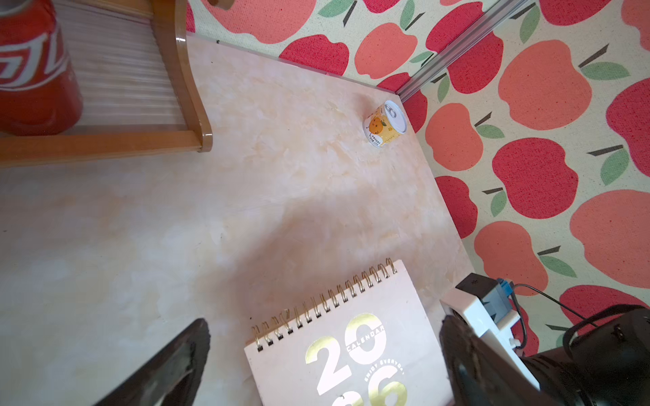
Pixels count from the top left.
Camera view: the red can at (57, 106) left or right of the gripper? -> Left
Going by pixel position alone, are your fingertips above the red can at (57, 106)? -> No
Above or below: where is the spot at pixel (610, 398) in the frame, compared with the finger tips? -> Below
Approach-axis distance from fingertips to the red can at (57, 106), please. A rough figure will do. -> 120mm
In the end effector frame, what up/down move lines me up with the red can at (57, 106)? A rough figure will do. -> Up 69mm
